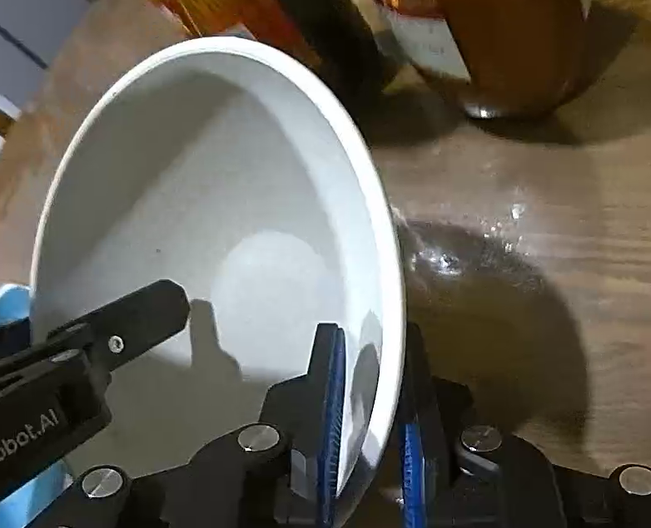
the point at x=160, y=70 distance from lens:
14.0cm
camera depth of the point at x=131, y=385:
17.1cm
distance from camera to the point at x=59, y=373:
10.0cm
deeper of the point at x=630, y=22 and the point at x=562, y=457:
the point at x=630, y=22
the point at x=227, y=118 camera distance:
15.3cm
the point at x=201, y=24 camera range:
16.7cm
